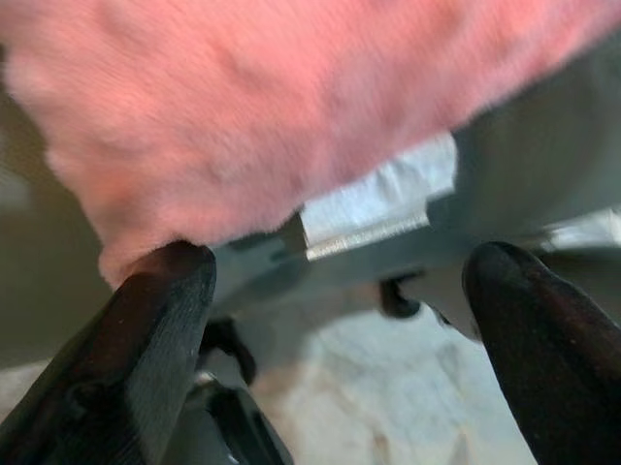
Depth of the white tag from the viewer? 12.9 cm
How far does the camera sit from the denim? I can't see the denim here.
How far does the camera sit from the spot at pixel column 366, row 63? 7.3 cm
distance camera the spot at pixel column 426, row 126 9.7 cm
